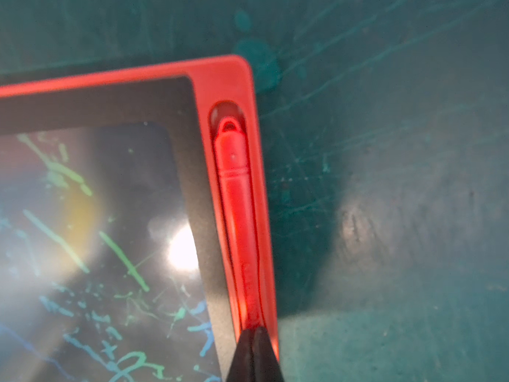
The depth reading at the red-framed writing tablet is 4 in.
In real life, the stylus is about 3 in long.
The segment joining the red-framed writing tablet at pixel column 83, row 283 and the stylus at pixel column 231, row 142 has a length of 3 in.
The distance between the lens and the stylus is 3 in.
